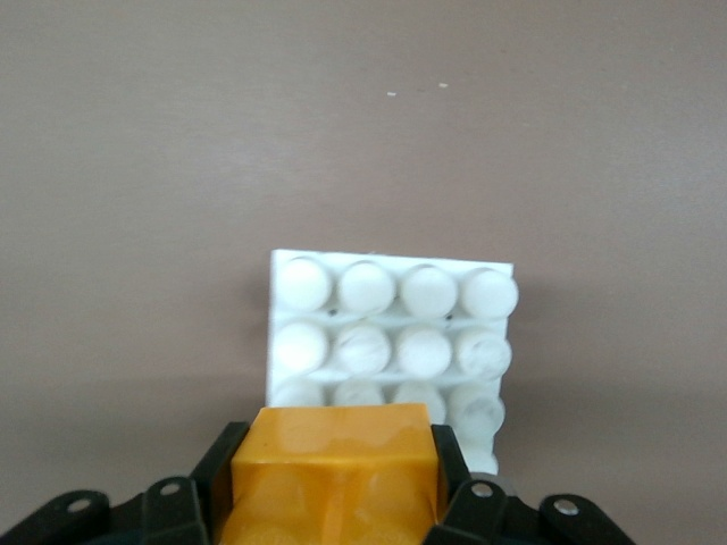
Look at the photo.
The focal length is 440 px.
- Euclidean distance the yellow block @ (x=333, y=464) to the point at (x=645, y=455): 226 mm
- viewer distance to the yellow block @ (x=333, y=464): 127 mm
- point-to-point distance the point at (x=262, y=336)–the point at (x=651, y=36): 251 mm
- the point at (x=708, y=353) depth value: 253 mm
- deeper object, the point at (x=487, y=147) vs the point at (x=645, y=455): The point at (x=645, y=455)
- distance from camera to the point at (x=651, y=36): 222 mm
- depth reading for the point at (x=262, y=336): 229 mm
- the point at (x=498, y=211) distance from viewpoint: 229 mm
